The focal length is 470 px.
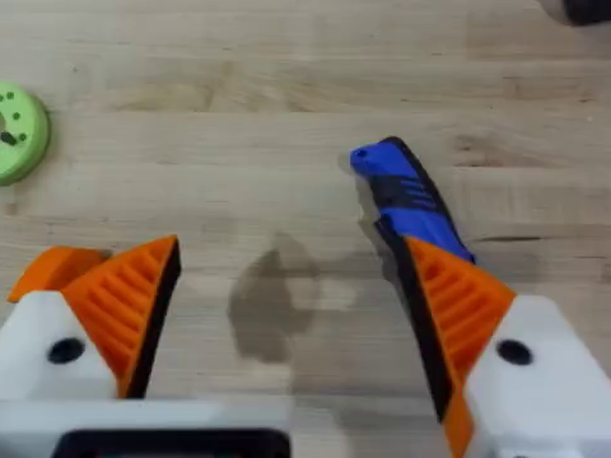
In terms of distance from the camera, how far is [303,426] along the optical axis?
1.175 ft

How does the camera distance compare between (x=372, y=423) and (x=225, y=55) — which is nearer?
(x=372, y=423)

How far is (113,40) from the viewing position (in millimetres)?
397

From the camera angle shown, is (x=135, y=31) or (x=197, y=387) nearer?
(x=197, y=387)

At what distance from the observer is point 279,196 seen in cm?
38.0

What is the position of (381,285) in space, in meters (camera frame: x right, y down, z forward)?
(0.059, 0.045, 0.371)

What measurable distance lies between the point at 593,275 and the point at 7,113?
485 mm

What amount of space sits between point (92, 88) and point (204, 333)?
230mm

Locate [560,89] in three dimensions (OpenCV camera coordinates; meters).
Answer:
(0.210, -0.115, 0.392)

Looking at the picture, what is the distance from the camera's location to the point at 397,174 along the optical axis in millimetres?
345

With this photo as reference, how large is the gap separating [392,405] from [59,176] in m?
0.327

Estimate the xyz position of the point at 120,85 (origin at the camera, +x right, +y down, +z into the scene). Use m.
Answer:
(-0.159, -0.123, 0.391)

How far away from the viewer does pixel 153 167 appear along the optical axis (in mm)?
382

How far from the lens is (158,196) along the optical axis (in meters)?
0.379

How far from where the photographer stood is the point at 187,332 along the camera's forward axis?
0.366 m

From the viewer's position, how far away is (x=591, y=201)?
1.248 ft

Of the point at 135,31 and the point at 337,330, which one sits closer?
the point at 337,330

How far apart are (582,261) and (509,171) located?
0.292 ft

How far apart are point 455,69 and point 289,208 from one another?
18.1 cm

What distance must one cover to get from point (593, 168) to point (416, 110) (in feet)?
0.485

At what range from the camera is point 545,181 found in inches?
15.05
